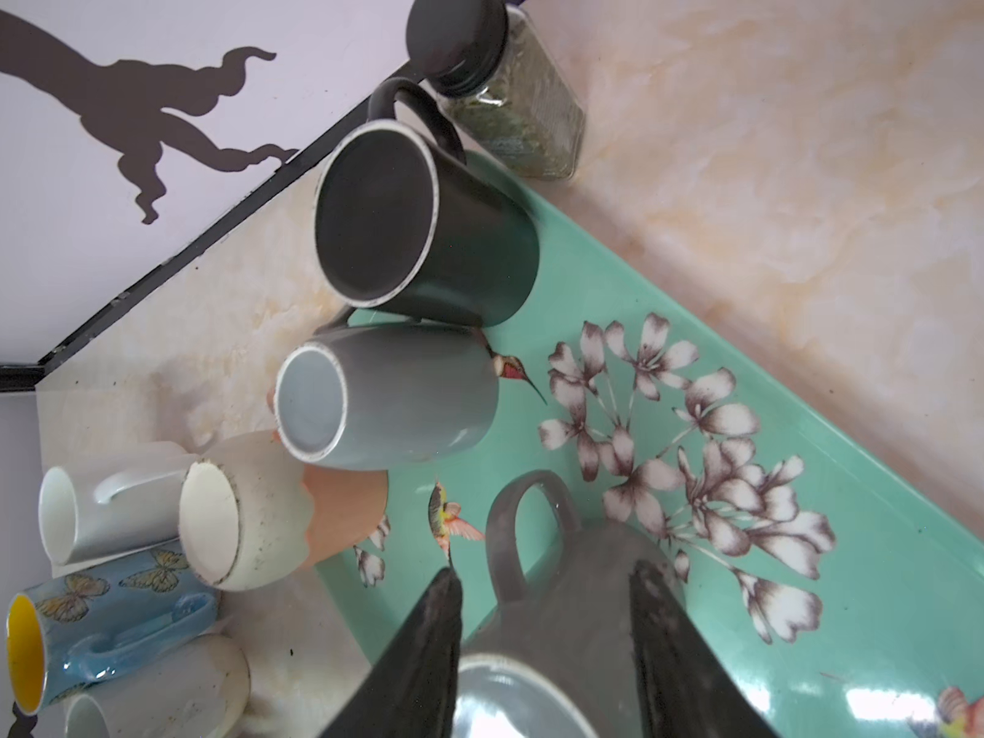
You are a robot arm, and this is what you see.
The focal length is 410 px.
Input: With a dark bar growing down from the image's top, would the large grey mug at x=385, y=393 stay uncovered longer than the black mug at x=426, y=242? Answer in JSON.
Output: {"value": "yes"}
Input: Cropping in from just one edge, from which edge, bottom or top, would the spice jar survive longer than the black mug at x=426, y=242? Answer in JSON.
Output: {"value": "bottom"}
